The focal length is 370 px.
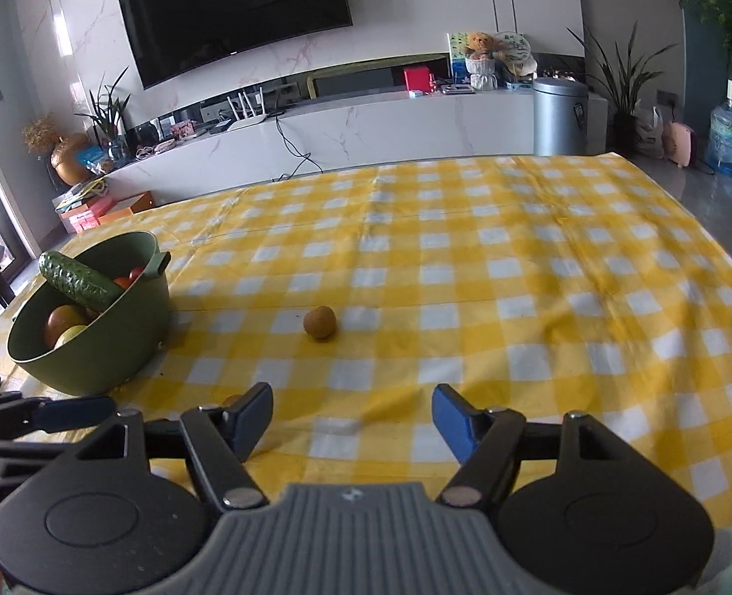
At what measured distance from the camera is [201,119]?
6.046 ft

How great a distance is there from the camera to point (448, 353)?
0.262m

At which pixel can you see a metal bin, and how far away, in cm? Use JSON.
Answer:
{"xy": [560, 116], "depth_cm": 123.5}

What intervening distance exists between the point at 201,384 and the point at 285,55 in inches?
73.85

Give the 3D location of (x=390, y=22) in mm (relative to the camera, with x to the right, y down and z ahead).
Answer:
(132, -1342, 1453)

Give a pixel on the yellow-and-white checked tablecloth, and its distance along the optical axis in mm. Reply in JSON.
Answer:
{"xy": [508, 290], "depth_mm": 299}

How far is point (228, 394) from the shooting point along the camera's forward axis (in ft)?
0.869

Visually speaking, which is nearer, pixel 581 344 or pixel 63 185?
pixel 581 344

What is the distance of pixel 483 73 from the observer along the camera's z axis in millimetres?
1482

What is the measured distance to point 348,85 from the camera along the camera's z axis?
1.724 meters

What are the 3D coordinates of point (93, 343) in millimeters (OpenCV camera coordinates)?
(-210, 35, 231)

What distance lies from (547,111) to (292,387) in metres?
1.533

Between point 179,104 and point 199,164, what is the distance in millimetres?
471

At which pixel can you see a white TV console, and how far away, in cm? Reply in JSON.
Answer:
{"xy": [359, 121], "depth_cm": 158.3}

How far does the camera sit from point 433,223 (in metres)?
0.406

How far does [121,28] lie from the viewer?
1374 mm

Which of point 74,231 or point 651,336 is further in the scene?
point 74,231

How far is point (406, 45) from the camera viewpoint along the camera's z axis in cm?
153.1

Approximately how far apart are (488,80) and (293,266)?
1.646 m

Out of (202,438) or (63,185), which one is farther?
(63,185)
